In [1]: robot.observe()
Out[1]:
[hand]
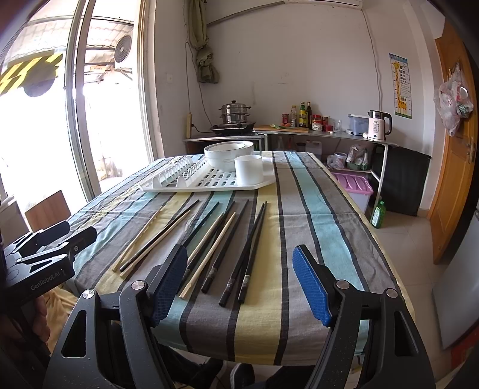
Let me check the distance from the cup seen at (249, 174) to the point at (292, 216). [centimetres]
15.4 cm.
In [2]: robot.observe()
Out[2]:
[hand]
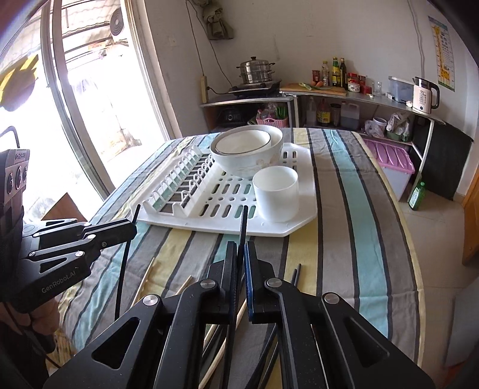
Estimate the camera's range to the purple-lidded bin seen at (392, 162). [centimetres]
92.5 cm.
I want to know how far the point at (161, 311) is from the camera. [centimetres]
6.3 cm.
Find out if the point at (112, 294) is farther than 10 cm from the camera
Yes.
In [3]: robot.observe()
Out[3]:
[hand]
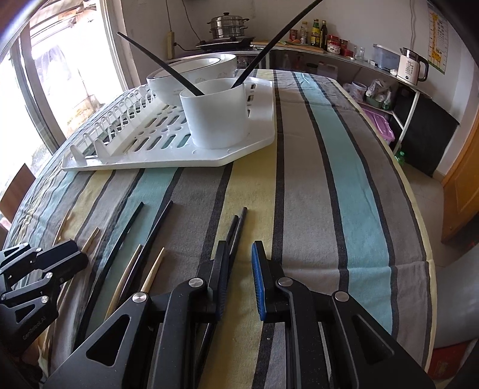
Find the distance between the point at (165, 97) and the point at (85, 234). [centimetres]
22.2 cm.
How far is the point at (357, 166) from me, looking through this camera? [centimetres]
17.5 cm.
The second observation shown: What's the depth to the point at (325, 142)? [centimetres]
46.1 cm.
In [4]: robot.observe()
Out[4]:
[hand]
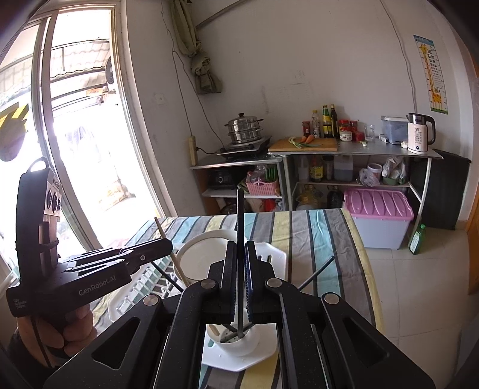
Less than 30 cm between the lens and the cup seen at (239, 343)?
Yes.
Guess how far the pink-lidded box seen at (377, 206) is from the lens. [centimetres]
99.9 cm.
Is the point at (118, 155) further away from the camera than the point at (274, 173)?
Yes.
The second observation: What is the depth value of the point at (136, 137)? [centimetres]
278.5 cm.
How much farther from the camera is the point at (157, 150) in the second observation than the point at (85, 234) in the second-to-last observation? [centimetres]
51.9 cm.
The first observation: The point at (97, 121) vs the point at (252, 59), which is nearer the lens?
The point at (252, 59).
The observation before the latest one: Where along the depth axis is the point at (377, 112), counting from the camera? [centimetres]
100.9 cm.
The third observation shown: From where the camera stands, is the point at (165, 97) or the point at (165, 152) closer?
The point at (165, 152).
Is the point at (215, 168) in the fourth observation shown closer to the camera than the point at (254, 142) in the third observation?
No.
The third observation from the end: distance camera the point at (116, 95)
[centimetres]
197.1 cm.
